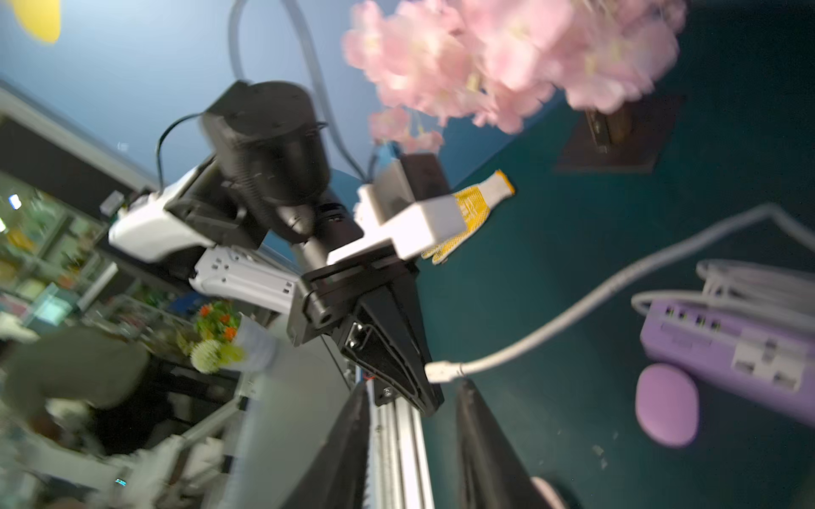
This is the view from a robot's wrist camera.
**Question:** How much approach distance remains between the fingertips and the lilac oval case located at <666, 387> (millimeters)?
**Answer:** In the pointing direction, the distance still to close between the jaws and the lilac oval case located at <666, 387> is 113 mm.

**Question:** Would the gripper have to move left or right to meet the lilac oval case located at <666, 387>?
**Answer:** For alignment with the lilac oval case located at <666, 387>, the direction of travel is right.

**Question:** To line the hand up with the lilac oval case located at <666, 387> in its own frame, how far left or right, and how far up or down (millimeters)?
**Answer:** The alignment correction needed for the lilac oval case located at <666, 387> in the tool frame is 232 mm right and 140 mm down.

